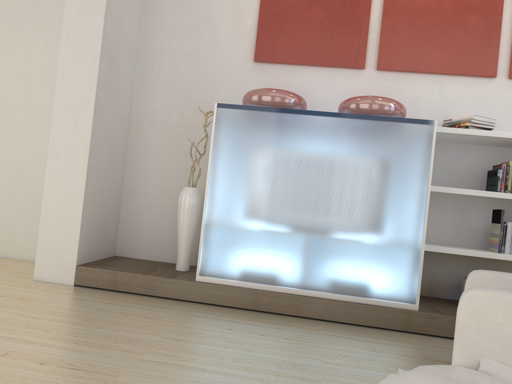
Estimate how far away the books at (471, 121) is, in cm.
364.5
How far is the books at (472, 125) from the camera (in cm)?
362.6
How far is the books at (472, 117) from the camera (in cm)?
364.6
